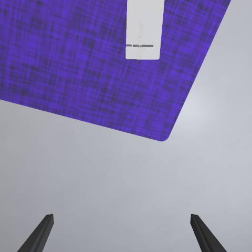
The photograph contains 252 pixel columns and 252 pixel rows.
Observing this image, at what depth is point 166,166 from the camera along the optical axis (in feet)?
1.475

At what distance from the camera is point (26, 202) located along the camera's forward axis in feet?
1.468

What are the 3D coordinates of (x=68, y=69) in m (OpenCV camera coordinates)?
(-0.089, -0.088, 0.351)

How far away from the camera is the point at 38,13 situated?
1.036 ft

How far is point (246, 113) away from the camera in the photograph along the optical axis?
42.0cm

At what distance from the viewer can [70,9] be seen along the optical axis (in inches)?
12.51

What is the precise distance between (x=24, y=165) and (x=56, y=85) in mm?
166

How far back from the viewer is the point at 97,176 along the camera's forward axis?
17.35 inches

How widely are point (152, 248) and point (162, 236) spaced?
4.0 centimetres

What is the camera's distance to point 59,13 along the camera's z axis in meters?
0.318

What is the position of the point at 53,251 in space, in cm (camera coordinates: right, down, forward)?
(-16.5, 28.6, 51.1)

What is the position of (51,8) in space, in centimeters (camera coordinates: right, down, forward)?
(-10.4, -16.5, 31.5)

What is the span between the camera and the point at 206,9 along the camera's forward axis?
33.9 centimetres

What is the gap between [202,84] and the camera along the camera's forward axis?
38.8 cm
